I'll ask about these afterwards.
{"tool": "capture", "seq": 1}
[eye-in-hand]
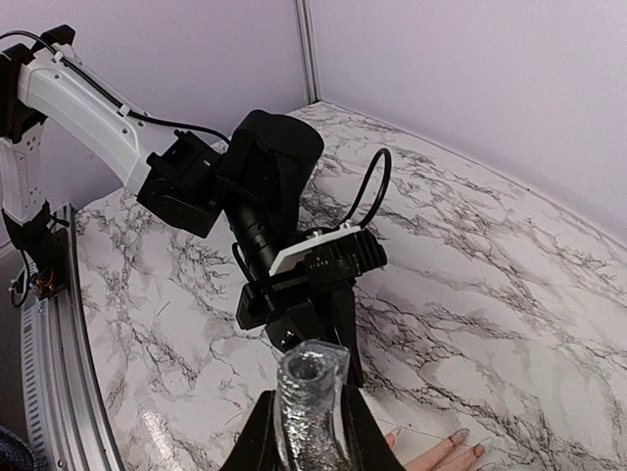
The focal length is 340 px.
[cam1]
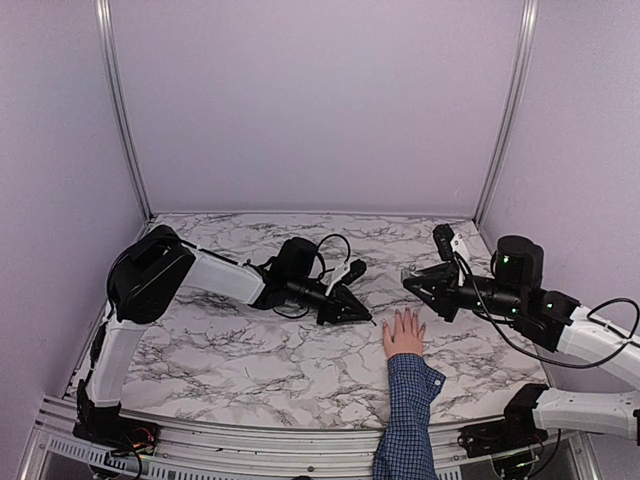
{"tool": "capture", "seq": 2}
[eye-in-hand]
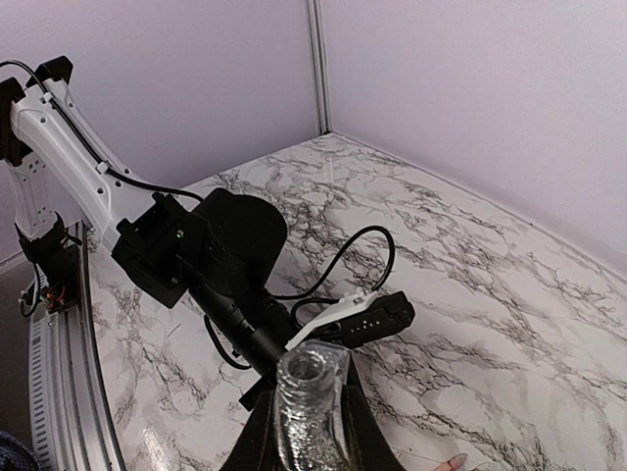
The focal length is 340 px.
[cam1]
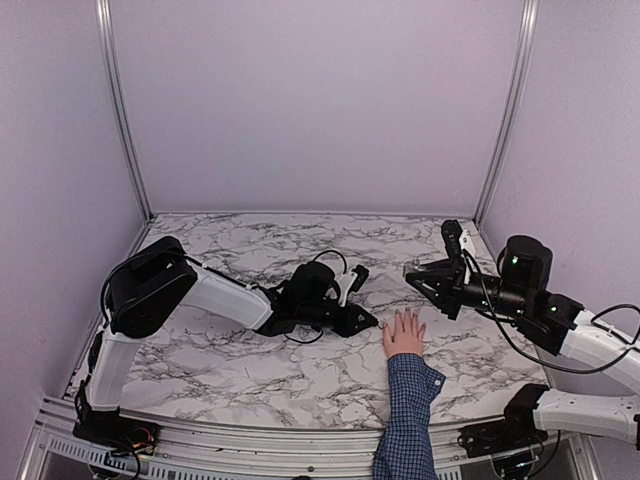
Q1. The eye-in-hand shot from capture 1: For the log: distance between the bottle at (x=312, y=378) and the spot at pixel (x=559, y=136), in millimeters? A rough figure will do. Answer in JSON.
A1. {"estimate_mm": 580}

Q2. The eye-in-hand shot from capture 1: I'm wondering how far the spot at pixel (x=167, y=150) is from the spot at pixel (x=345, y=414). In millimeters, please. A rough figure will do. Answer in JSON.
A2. {"estimate_mm": 275}

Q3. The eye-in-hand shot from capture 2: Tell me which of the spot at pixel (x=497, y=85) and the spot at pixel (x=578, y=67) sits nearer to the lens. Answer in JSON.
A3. {"estimate": "spot at pixel (x=578, y=67)"}

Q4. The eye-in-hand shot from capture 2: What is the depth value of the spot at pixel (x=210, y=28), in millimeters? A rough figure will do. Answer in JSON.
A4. {"estimate_mm": 688}

